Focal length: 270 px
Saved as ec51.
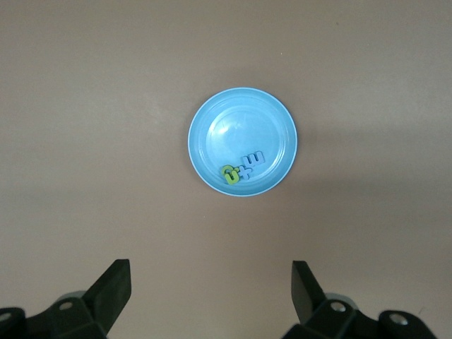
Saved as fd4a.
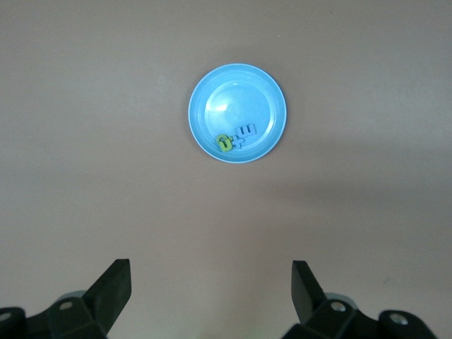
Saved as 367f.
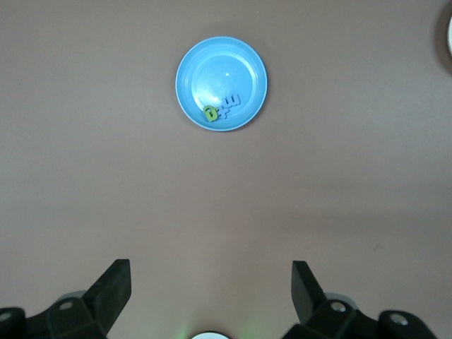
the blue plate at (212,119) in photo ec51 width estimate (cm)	20
